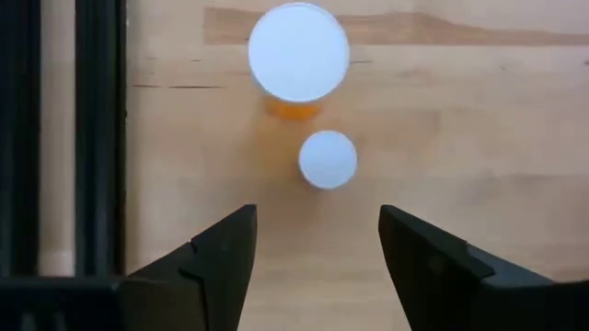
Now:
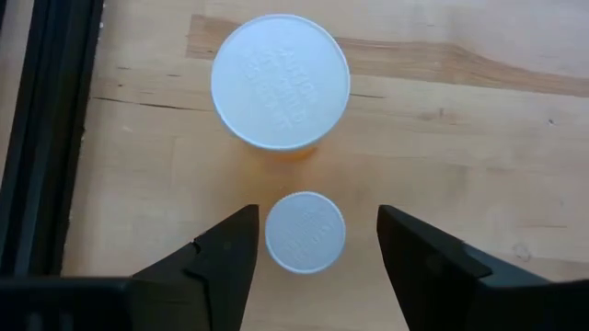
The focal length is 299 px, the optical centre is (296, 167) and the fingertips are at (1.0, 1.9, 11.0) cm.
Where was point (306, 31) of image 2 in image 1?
[317, 14]
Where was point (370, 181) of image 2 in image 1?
[366, 130]
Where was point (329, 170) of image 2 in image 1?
[333, 125]
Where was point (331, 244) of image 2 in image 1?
[348, 165]
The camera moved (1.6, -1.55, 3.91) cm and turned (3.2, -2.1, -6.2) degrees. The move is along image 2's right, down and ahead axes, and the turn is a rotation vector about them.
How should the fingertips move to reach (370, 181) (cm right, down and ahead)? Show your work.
In image 1: (366, 130)
Lens distortion: small
With the camera's turn undone = (366, 130) rotated by (-3.2, 2.1, 6.2) degrees = (380, 155)
Shift in y = 155 − 181 = -26 px
Pixels from centre = 155 − 167 = -12 px
Depth = (focal length × move down − pixels from centre × move ahead) / shift = (299 × (-1.55) − (-12) × 3.91) / (-26) = (-463.45 − (-46.92)) / (-26) = -416.53 / (-26) = 16.0 cm
Right of the camera = (x − centre x) × depth / focal length = (370 − 296) × 16.0 / 299 = 4.0 cm
Down from the camera = (y − centre y) × depth / focal length = (181 − 167) × 16.0 / 299 = 0.7 cm
Offset = (right, down, depth) − fingertips = (4.0, 0.7, 16.0) − (1.0, 1.9, 11.0) = (3.0, -1.2, 5.0) cm
Between the fingers? no
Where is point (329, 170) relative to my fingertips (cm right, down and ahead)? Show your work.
In image 1: (333, 125)
Lens distortion: small
With the camera's turn undone = (333, 125) rotated by (-3.2, 2.1, 6.2) degrees = (347, 147)
Shift in y = 147 − 170 = -23 px
Pixels from centre = 147 − 167 = -20 px
Depth = (focal length × move down − pixels from centre × move ahead) / shift = (299 × (-1.55) − (-20) × 3.91) / (-23) = (-463.45 − (-78.2)) / (-23) = -385.25 / (-23) = 16.8 cm
Right of the camera = (x − centre x) × depth / focal length = (329 − 296) × 16.8 / 299 = 1.9 cm
Down from the camera = (y − centre y) × depth / focal length = (170 − 167) × 16.8 / 299 = 0.2 cm
Offset = (right, down, depth) − fingertips = (1.9, 0.2, 16.8) − (1.0, 1.9, 11.0) = (0.9, -1.7, 5.8) cm
Between the fingers? no
